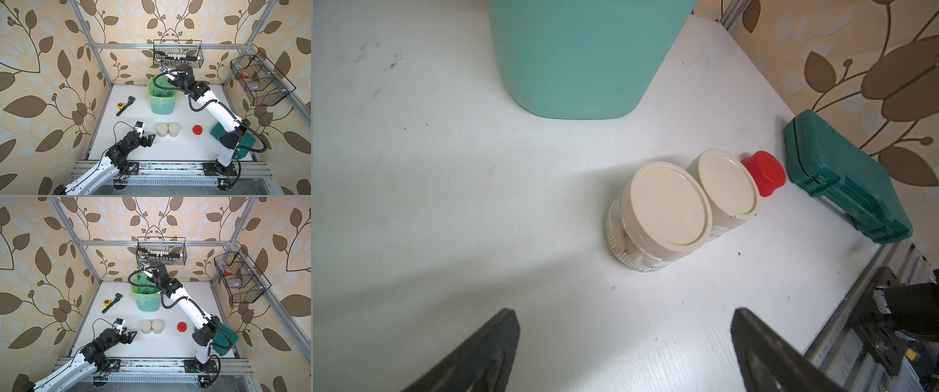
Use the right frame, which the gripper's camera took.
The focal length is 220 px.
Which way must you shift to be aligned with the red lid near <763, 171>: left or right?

Right.

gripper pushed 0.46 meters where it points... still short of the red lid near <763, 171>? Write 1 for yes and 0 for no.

0

